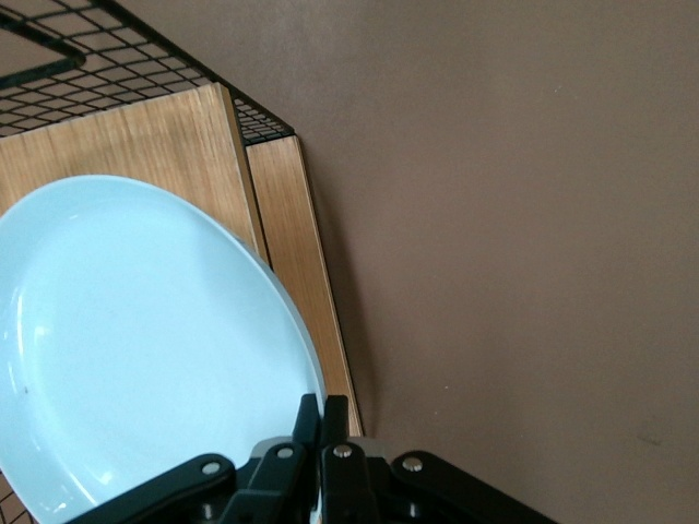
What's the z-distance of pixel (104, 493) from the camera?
188 millimeters
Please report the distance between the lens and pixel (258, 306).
154 millimeters
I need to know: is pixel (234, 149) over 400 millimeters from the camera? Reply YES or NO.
NO
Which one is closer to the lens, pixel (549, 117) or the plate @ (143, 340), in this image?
The plate @ (143, 340)
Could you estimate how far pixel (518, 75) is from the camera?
318 millimeters
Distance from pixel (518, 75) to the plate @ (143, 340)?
310 millimeters
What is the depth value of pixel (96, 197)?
157 millimeters
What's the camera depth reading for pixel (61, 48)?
138 millimeters
